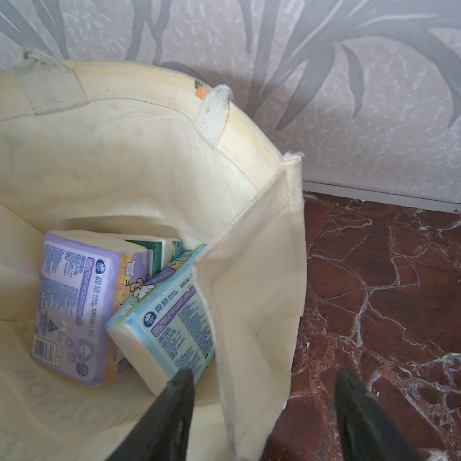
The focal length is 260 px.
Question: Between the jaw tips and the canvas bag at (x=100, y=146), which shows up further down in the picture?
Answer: The jaw tips are further down in the picture.

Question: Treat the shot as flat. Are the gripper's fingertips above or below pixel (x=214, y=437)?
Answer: In the shot, the gripper's fingertips are above pixel (x=214, y=437).

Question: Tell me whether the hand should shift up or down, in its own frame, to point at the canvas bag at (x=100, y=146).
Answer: Go up.

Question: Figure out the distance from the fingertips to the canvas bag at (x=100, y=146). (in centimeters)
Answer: Around 26.1 cm, I'd say.

